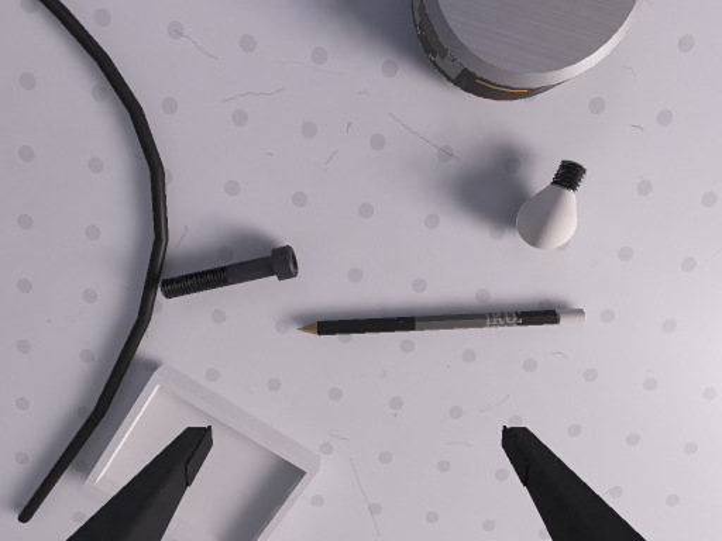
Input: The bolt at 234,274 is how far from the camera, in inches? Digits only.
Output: 7.8
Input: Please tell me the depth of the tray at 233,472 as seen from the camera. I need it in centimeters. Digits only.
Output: 22.9
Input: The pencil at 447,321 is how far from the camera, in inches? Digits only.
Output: 8.2
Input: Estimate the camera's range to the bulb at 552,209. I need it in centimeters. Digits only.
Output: 18.2
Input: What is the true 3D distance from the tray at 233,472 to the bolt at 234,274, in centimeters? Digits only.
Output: 11.0
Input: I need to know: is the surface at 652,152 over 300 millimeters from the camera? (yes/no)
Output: No
